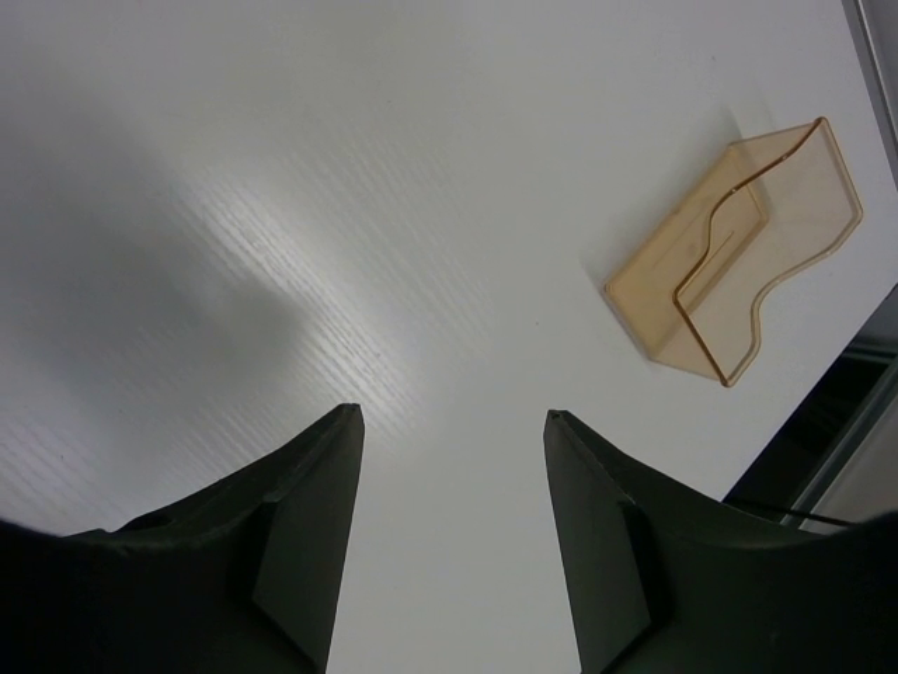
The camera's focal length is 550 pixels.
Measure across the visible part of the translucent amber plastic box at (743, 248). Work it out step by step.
Real size ≈ 17.5 cm
Edges: (649, 356), (836, 145)
Apparent size = √((836 − 649)² + (356 − 145)²) = 282 px
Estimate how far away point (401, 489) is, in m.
0.318
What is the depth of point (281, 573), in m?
0.085
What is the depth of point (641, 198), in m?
0.362
